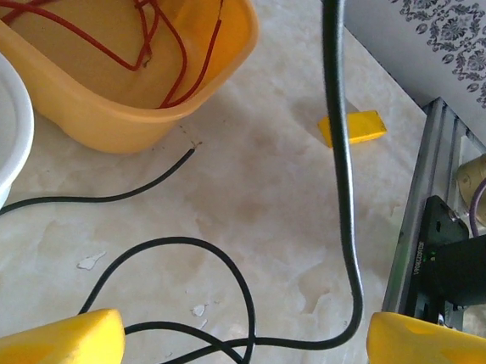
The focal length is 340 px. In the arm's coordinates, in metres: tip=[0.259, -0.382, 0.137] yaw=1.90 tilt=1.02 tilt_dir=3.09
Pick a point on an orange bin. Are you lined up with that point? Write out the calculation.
Orange bin: pixel (105, 114)
Spot straight below the gripper: (135, 348)
Gap right in the picture ≈ -0.046 m
Gap up in the picture ≈ 0.098 m
Picture right, in the arm's axes = (cos(yaw), sin(yaw)) = (cos(1.90), sin(1.90)) = (-0.323, 0.946)
Picture up, in the arm's axes = (-sin(yaw), cos(yaw)) = (-0.946, -0.323)
Move = gap right × picture right + gap up × picture up = -0.046 × (-0.323, 0.946) + 0.098 × (-0.946, -0.323) = (-0.078, -0.075) m
New position = tip + move = (0.259, -0.382) + (-0.078, -0.075) = (0.181, -0.457) m
Length of the move = √((-0.078)² + (-0.075)²) = 0.108 m
Lined up (within 0.02 m)? 0.108 ≥ 0.02, so no
